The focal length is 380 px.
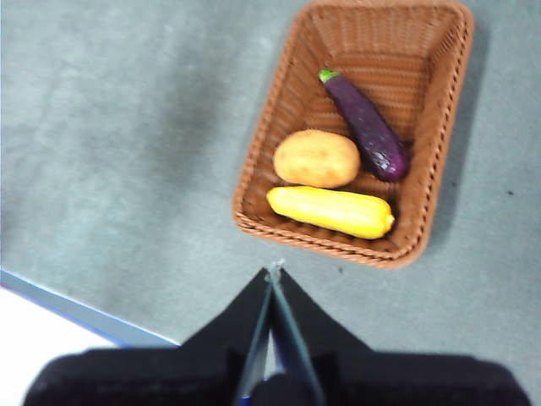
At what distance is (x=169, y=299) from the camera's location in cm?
44.9

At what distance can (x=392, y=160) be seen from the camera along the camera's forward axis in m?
0.38

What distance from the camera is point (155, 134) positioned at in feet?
1.74

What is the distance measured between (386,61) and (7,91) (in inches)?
24.38

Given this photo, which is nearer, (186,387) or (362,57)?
(186,387)

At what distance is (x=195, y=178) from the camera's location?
0.49 meters

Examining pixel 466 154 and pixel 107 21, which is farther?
pixel 107 21

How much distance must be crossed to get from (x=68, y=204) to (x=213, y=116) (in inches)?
9.35

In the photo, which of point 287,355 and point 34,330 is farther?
point 34,330

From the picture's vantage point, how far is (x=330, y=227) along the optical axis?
0.38 m

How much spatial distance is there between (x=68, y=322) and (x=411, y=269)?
0.41 m

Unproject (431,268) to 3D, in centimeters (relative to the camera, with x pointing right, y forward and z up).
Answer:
(15.4, 38.2, -6.7)

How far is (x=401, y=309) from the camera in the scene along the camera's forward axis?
378mm

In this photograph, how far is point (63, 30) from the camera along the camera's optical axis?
0.65m

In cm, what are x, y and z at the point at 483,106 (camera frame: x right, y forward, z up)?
(22.3, 41.5, 10.3)

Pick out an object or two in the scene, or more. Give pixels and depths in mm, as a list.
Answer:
- corn cob (330, 212): 375 mm

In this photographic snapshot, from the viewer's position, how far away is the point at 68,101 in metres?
0.60

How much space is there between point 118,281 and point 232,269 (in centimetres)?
15.0
